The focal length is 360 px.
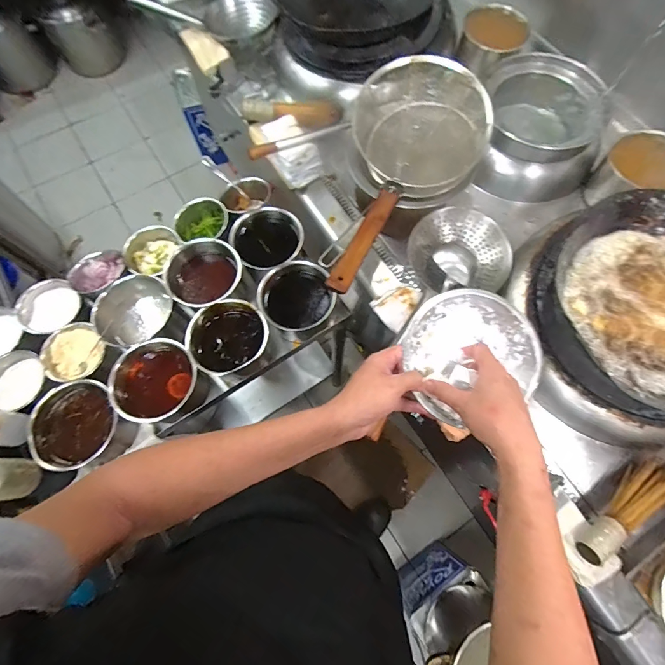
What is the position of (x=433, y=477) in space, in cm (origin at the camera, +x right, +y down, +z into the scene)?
(38.1, 54.3, 136.9)

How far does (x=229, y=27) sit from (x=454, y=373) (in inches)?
50.96

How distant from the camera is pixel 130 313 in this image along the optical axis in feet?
2.550

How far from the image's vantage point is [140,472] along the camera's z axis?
0.359 m

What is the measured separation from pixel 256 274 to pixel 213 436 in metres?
0.522

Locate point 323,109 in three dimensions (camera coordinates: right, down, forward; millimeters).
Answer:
(-25, -603, 984)

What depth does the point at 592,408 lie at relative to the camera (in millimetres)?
744

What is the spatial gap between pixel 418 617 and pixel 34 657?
1106mm

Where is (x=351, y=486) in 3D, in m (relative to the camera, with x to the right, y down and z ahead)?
(0.073, 0.598, 1.416)

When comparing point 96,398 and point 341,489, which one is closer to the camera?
point 96,398

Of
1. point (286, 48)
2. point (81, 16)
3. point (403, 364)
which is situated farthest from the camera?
point (81, 16)

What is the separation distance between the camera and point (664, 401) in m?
0.635

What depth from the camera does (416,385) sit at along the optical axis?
1.405ft

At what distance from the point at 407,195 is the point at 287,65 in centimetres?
64.2

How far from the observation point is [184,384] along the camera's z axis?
70.8 centimetres

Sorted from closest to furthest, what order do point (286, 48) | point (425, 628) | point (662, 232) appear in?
point (662, 232) < point (425, 628) < point (286, 48)

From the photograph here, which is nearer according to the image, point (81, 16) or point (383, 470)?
point (383, 470)

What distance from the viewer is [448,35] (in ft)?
3.481

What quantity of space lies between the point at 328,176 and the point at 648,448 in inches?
38.10

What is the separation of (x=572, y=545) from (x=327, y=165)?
1.003m

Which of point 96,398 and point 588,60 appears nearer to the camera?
point 96,398

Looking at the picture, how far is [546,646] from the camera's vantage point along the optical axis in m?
0.292

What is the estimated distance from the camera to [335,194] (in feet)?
3.301
